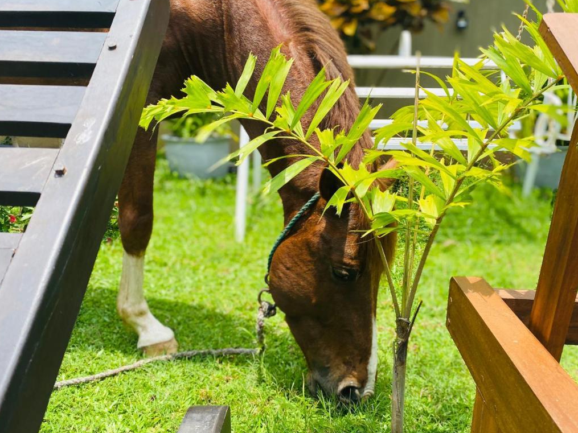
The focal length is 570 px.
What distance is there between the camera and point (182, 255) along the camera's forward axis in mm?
4012

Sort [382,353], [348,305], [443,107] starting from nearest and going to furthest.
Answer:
[443,107], [348,305], [382,353]

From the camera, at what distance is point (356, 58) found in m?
3.51

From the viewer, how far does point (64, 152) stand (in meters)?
0.97

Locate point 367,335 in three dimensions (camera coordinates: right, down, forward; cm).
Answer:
(30, 45, 215)

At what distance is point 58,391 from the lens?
2244 mm

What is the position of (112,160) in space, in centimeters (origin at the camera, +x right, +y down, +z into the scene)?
(-31, -10, 102)

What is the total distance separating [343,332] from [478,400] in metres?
0.82

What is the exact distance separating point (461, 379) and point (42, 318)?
6.65 ft

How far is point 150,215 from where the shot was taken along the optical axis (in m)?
2.74

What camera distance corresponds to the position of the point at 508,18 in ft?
20.6

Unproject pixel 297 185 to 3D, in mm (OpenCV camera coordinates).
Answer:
(33, -120, 2237)

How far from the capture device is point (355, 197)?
5.69 feet

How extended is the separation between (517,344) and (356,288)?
1.03m

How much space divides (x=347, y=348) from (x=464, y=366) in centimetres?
73

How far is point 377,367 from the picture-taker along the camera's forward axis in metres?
2.42

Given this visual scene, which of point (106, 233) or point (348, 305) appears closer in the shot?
point (348, 305)

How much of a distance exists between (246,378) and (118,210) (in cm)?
100

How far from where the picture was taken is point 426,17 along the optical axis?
17.1ft

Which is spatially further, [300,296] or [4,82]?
[4,82]

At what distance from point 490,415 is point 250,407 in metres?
1.13

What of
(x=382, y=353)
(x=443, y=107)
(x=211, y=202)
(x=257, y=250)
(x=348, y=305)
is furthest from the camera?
(x=211, y=202)
